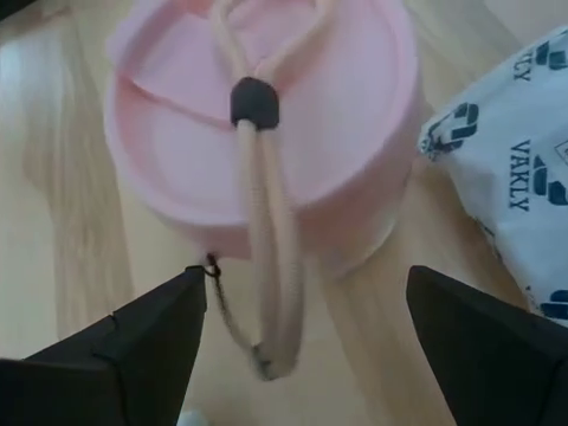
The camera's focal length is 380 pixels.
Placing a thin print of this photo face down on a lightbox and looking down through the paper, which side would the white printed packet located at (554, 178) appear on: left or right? left
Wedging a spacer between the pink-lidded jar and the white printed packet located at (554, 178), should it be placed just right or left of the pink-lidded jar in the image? right
